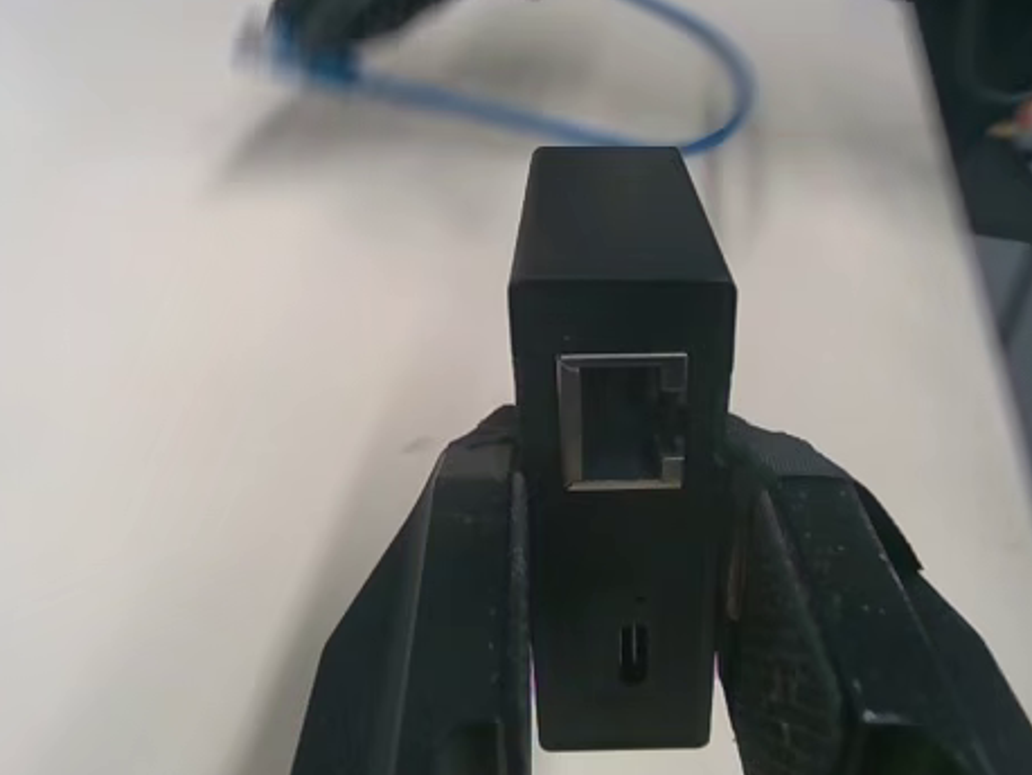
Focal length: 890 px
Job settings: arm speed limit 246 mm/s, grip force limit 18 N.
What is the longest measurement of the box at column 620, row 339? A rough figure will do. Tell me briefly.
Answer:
About 0.07 m.
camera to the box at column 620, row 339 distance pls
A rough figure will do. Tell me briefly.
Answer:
Estimated at 0.08 m.
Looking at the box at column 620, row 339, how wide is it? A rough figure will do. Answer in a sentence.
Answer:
My estimate is 0.02 m.
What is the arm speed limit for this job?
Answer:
246 mm/s
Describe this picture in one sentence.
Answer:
A black gripper holds a small black box-shaped device with two ports above a pale surface, with a blurry blue cable and a dark object in the background.
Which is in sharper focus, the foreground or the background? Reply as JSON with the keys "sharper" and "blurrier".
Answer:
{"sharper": "foreground", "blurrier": "background"}
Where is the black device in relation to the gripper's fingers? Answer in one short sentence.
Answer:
The black device is between the two gripper fingers.
